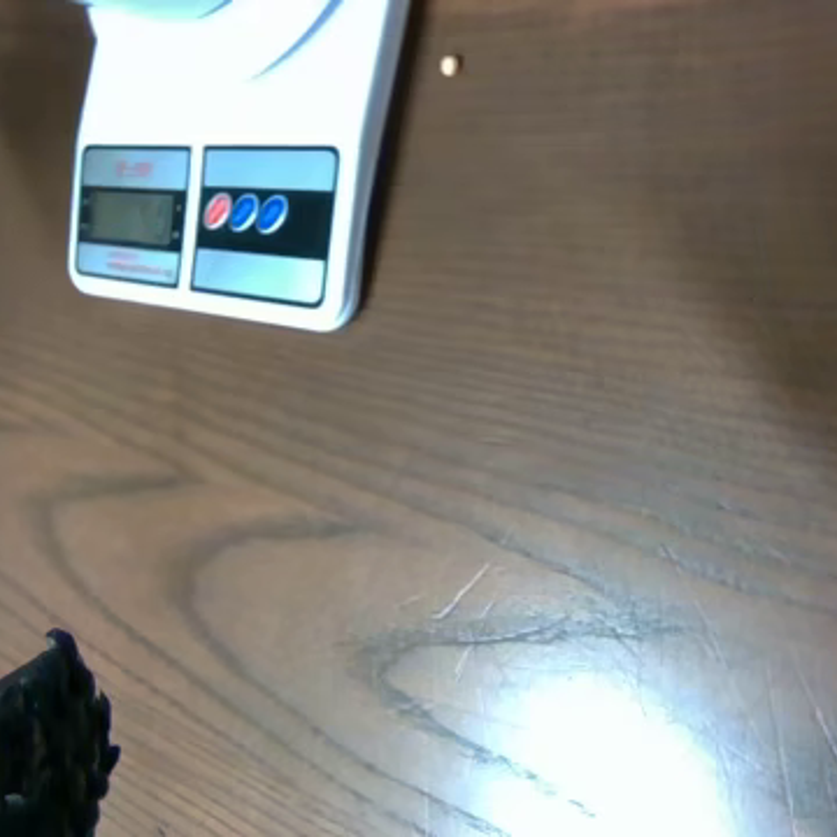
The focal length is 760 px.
Operator: to reach the display @ 133,212 do the jaws go right? Answer yes or no.
Robot: No.
Operator: In the image from the wrist camera, what shift lines the gripper up on the scale @ 240,84? Give it in centimetres.
Robot: Translate 7.8 cm to the left and 6.7 cm up.
Operator: how far do I still have to push forward to be even with the scale @ 240,84
Give it in centimetres.
Robot: That'd be 22.9 cm.
Operator: Is the gripper going to be short of the display @ 133,212 even after moving 60 cm in the direction it points? Answer yes or no.
Robot: No.
